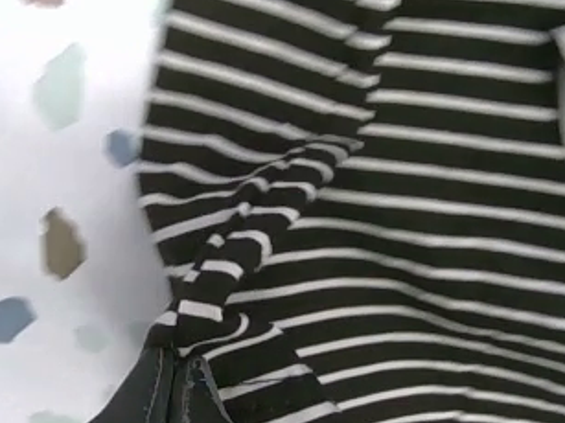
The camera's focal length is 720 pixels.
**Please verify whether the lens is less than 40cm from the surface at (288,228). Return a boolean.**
True

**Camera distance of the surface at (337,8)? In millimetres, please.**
178mm.

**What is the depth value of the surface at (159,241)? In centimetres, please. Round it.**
19cm.

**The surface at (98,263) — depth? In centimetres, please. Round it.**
19cm.

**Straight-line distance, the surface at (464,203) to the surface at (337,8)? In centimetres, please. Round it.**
6cm.

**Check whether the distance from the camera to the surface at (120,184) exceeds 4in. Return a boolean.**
True

